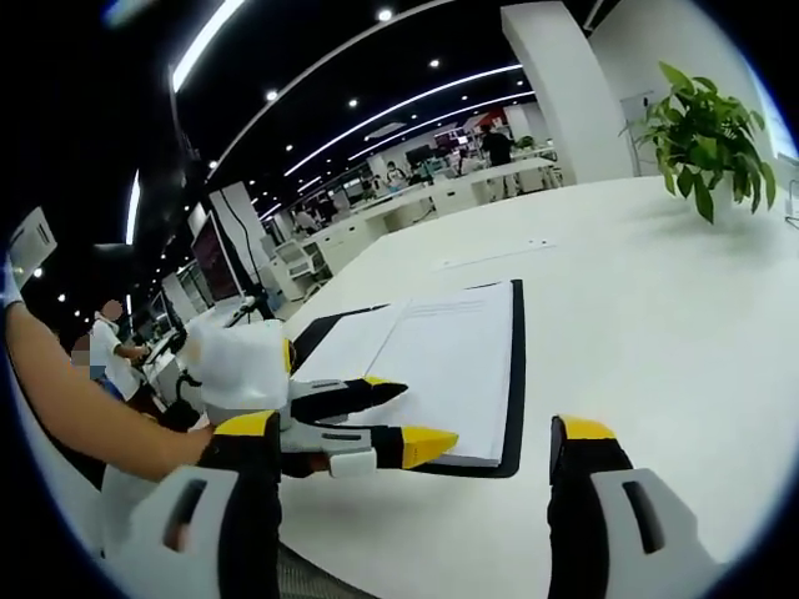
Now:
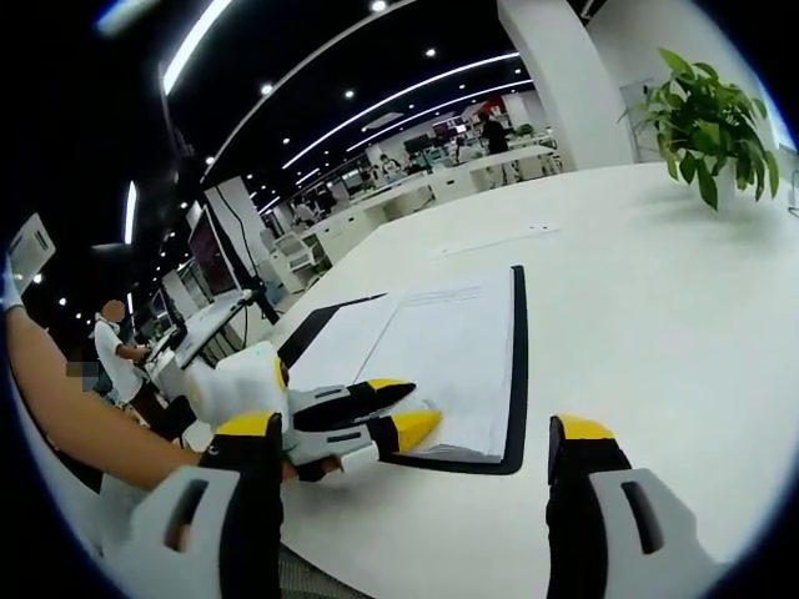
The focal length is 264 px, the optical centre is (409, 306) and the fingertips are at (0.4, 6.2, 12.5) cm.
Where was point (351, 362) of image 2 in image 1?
[352, 371]
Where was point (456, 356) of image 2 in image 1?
[455, 366]
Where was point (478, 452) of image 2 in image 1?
[476, 457]
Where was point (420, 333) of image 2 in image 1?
[420, 344]
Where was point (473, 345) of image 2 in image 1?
[472, 355]
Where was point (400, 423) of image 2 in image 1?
[407, 436]
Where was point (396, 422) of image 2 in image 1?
[404, 434]
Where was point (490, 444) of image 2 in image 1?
[488, 449]
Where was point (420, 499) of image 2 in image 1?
[420, 503]
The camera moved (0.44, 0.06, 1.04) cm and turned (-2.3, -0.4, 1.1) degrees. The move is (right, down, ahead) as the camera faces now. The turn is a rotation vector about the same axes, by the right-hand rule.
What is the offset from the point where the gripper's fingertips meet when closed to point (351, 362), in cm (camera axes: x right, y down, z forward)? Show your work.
Match in image 1: (352, 371)
Lens distortion: small
Corrected for the turn = (352, 371) rotated by (2.3, 0.4, -1.1) degrees = (356, 361)
Shift in x = 356 − 351 = 5 px, too small to triangulate
Estimated depth ≈ 35.6 cm
Right of the camera ≈ -8.1 cm
Down from the camera ≈ 7.8 cm
Offset = (right, down, depth) − fingertips = (-8.1, 7.8, 35.6) − (0.4, 6.2, 12.5) = (-8.5, 1.6, 23.1) cm
Between the fingers? no
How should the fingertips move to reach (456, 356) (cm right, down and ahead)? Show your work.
Match in image 1: (455, 366)
Lens distortion: small
Corrected for the turn = (455, 366) rotated by (2.3, 0.4, -1.1) degrees = (458, 354)
Shift in x = 458 − 456 = 2 px, too small to triangulate
Estimated depth ≈ 27.8 cm
Right of the camera = (x − centre x) × depth / focal length = (456 − 409) × 27.8 / 264 = 4.9 cm
Down from the camera = (y − centre y) × depth / focal length = (356 − 306) × 27.8 / 264 = 5.3 cm
Offset = (right, down, depth) − fingertips = (4.9, 5.3, 27.8) − (0.4, 6.2, 12.5) = (4.5, -0.9, 15.3) cm
Between the fingers? no
